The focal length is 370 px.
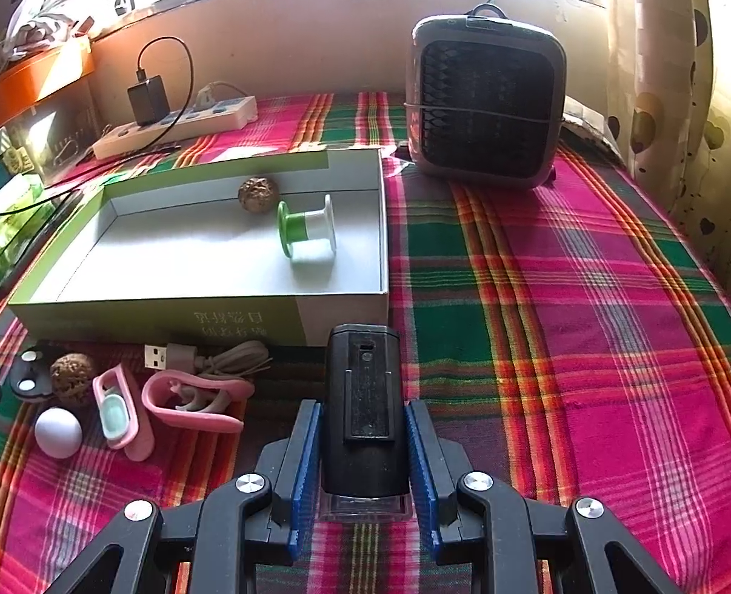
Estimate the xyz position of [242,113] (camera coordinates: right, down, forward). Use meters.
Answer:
(-0.151, -0.232, 0.410)

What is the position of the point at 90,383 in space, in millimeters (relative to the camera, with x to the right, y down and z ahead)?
(-137, 41, 145)

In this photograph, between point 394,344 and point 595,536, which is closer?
point 595,536

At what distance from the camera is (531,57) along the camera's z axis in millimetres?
194

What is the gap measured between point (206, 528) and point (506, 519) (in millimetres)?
61

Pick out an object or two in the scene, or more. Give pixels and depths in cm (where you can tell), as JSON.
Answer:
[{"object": "USB cable", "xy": [216, 360]}, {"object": "small dark heater", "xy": [486, 101], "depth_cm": 22.4}]

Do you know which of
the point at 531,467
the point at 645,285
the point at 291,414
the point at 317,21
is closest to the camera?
the point at 531,467

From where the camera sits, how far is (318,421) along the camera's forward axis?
0.354 feet

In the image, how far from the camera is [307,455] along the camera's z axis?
0.089 m

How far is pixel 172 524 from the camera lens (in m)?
0.063

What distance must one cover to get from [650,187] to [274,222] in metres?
0.390

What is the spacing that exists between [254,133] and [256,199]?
0.670 ft

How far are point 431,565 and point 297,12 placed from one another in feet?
2.036

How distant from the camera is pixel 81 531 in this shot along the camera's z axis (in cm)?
10.5

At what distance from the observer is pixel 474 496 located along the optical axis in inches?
2.79

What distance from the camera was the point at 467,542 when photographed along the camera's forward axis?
62 mm

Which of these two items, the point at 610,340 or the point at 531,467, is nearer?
the point at 531,467

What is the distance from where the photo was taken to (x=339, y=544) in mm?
113
